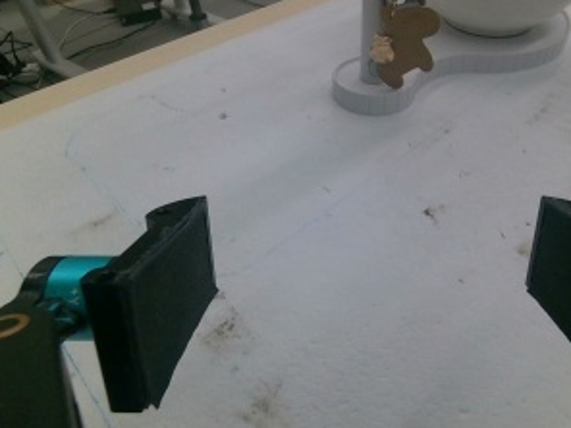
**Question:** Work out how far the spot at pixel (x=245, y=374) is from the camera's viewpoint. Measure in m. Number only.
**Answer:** 0.169

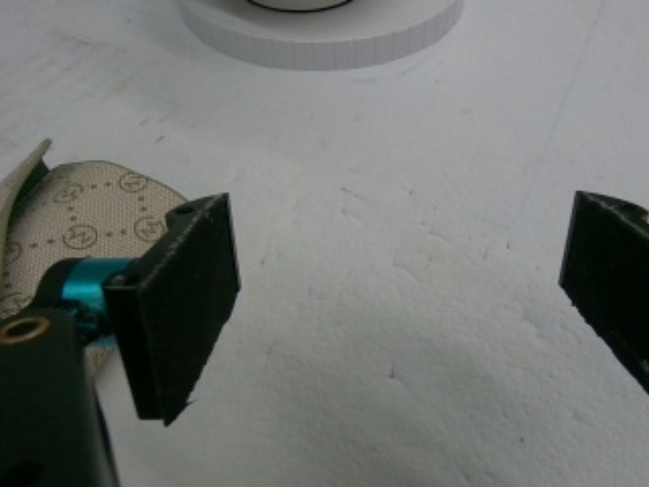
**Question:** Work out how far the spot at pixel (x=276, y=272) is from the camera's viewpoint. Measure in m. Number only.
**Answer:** 0.151

